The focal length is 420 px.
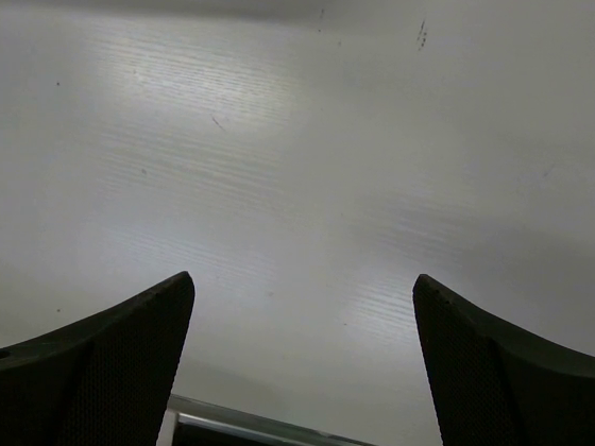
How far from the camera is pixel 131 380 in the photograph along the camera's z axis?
4.04 inches

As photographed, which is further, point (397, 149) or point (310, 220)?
point (310, 220)

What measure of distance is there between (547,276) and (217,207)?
26.1cm

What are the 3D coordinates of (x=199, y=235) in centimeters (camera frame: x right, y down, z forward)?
(-7.9, 1.0, 34.2)

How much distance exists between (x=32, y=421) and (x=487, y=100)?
305 millimetres

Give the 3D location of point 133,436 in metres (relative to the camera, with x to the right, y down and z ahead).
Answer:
(-0.040, 0.053, 0.103)

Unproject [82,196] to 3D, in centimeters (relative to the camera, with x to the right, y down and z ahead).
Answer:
(-17.6, -2.1, 34.9)

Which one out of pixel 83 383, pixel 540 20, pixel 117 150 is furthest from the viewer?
pixel 117 150

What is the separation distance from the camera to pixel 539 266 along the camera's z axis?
30.6 centimetres

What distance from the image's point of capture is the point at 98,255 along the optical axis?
359 millimetres

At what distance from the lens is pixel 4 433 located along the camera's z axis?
0.063m

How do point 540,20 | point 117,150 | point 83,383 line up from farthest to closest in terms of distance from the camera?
point 117,150, point 540,20, point 83,383

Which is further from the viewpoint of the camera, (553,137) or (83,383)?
(553,137)

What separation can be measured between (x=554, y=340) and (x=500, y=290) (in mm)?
61

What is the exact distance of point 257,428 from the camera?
373mm

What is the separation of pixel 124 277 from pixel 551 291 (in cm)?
34.7

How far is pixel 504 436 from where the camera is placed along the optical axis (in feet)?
0.243

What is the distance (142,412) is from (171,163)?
0.817ft

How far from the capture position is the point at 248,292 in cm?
34.7

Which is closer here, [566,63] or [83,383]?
[83,383]

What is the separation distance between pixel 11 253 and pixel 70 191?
0.276ft

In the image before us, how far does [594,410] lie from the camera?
4.9 cm

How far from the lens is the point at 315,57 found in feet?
0.978
